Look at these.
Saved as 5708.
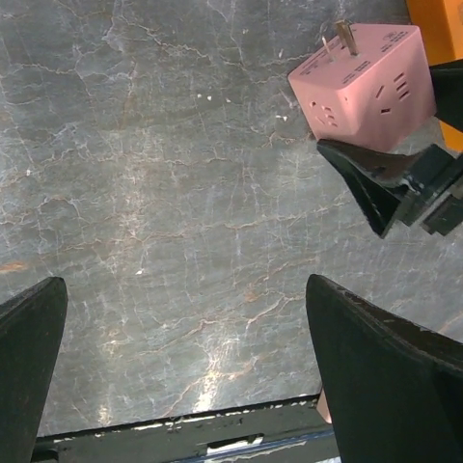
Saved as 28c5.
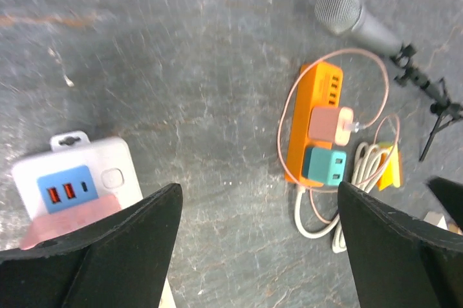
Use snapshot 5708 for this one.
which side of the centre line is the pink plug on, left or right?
Right.
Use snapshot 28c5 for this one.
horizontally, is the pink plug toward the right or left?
Right.
